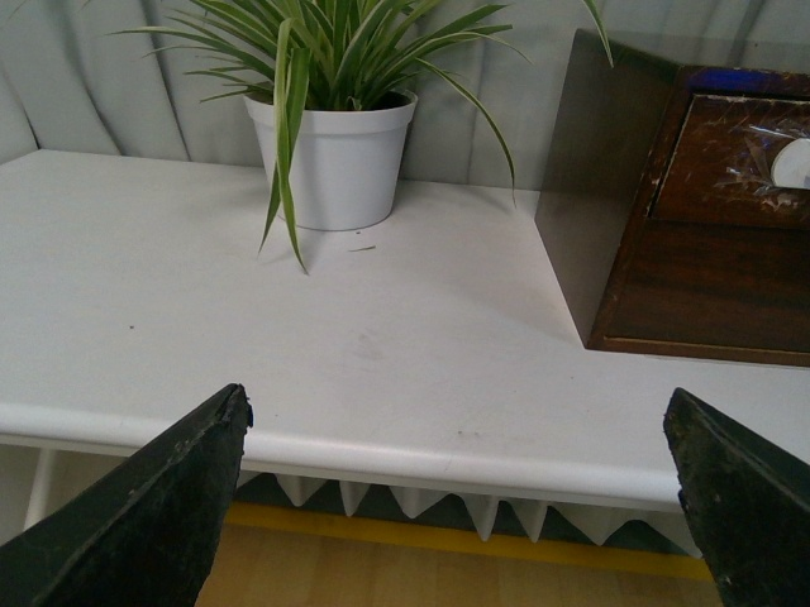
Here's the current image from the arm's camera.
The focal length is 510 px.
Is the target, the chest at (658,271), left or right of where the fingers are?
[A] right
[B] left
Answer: A
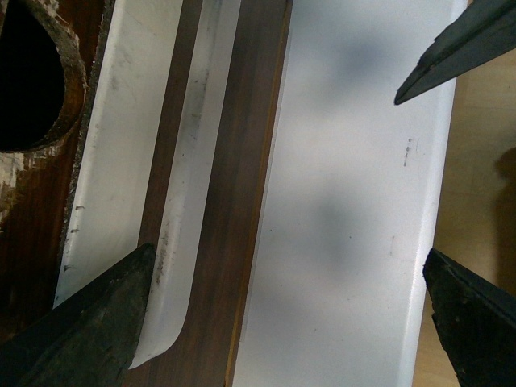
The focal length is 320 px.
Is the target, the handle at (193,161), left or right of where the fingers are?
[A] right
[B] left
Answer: B
